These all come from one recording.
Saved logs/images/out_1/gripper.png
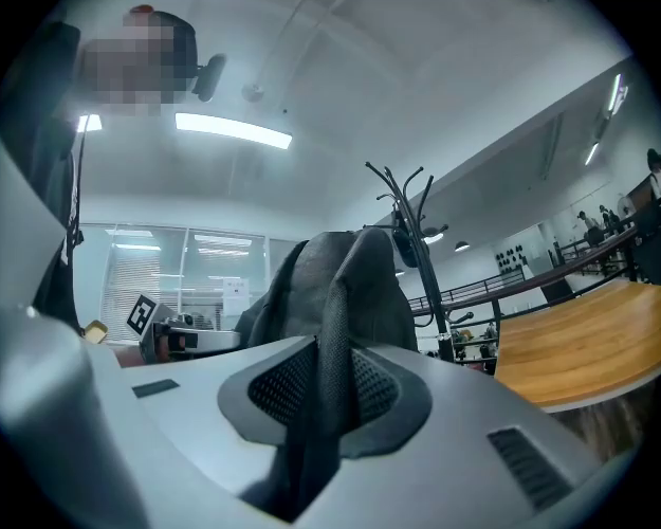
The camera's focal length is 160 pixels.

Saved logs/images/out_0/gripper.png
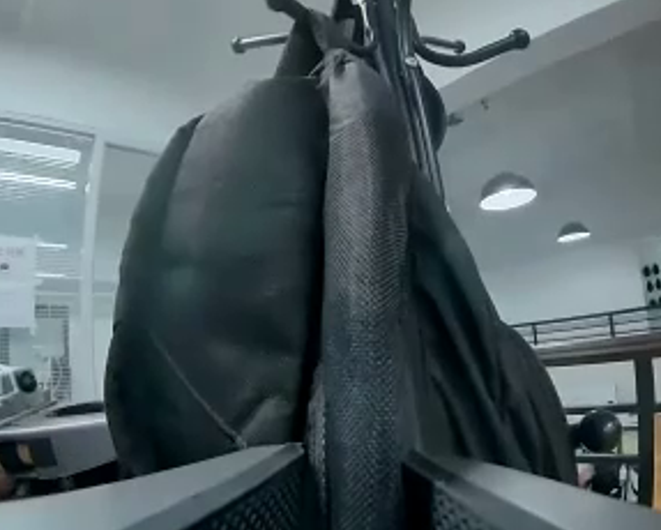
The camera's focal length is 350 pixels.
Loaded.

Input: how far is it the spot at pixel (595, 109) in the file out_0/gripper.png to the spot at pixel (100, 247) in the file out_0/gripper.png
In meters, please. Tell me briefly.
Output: About 4.67 m apart.
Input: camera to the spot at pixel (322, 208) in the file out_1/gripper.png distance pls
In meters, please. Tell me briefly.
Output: Maybe 3.01 m.
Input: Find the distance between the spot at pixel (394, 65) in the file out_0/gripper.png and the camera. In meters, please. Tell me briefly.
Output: Maybe 0.29 m.
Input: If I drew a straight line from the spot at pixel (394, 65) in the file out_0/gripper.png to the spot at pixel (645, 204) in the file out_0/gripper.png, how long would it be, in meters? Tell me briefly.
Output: They're about 6.42 m apart.
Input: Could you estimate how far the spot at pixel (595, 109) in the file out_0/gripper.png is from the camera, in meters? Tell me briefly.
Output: Roughly 3.08 m from the viewpoint.
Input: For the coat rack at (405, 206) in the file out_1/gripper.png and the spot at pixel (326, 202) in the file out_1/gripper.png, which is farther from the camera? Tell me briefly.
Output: My answer is the spot at pixel (326, 202) in the file out_1/gripper.png.
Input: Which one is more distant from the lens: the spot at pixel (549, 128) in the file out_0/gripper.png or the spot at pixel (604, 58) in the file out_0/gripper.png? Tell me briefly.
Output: The spot at pixel (549, 128) in the file out_0/gripper.png, I'd say.
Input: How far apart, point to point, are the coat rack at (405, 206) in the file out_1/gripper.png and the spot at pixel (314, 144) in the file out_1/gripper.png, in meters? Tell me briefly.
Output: It's about 2.19 m.
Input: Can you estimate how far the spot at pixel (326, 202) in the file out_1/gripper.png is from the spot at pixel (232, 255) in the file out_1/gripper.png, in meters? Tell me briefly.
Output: Approximately 1.91 m.
